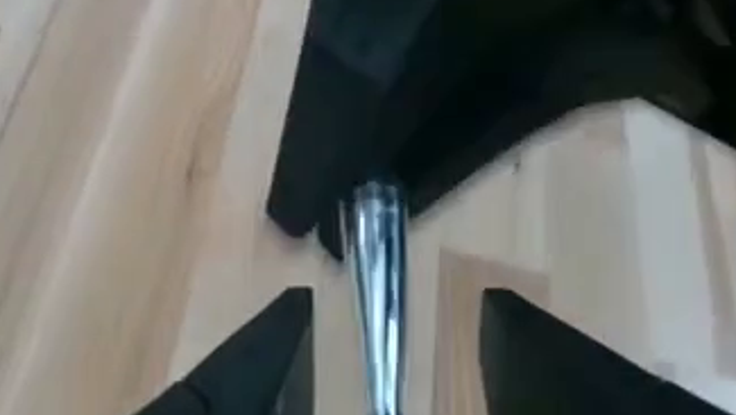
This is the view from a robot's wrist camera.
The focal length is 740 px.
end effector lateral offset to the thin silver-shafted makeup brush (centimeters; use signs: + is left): +0.4
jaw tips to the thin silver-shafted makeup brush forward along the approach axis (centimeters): 2.6
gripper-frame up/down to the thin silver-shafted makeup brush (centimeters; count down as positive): -0.7
